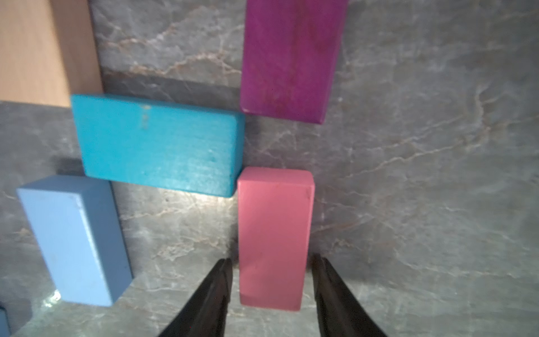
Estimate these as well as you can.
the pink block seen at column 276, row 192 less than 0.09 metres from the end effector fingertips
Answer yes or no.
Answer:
yes
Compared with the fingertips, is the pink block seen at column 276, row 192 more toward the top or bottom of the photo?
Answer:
top
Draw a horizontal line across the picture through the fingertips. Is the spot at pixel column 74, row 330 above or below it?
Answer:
below
